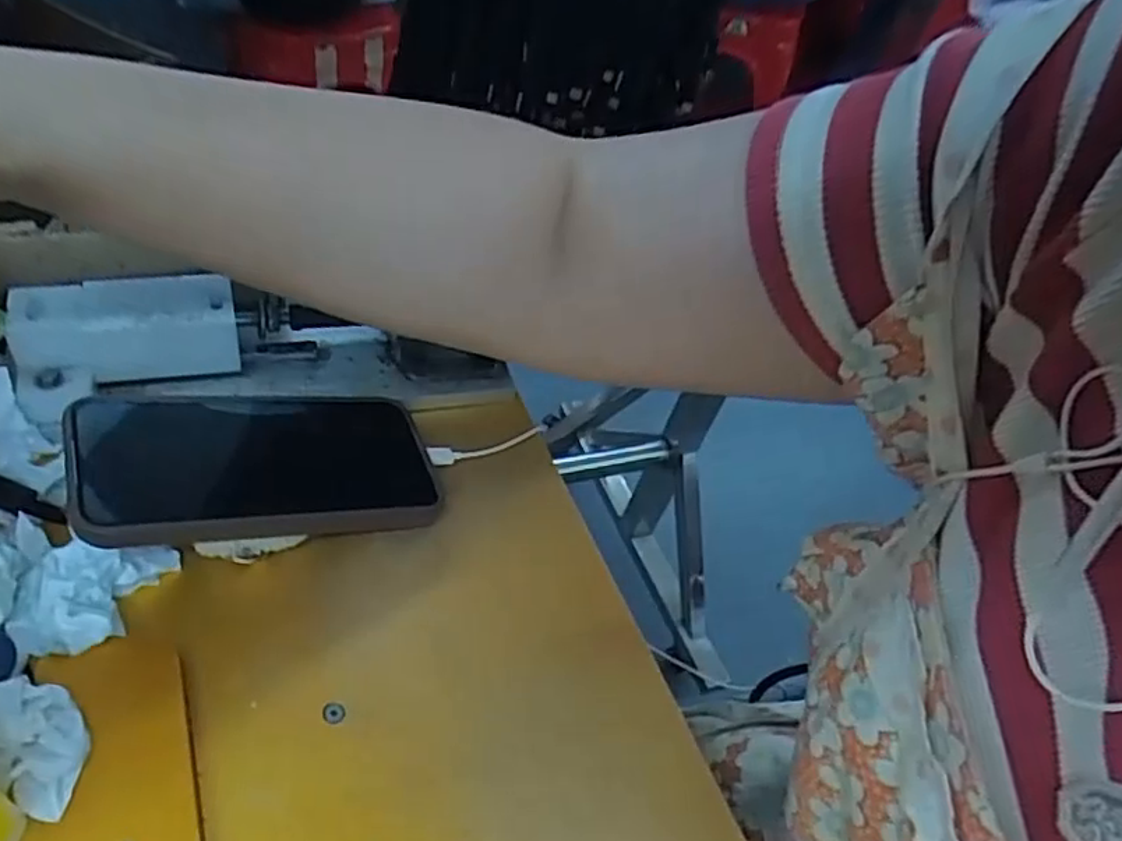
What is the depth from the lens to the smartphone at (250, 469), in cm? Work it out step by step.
Edges: (67, 469), (434, 472)
Actual size across the view ~ 16.6 cm
Size in pixels = sqrt((434 - 67)**2 + (472 - 469)**2) = 367 px
Focal length ~ 800 px
Depth = focal length * actual size / size in pixels = 800 * 16.6 / 367 = 36.2 cm
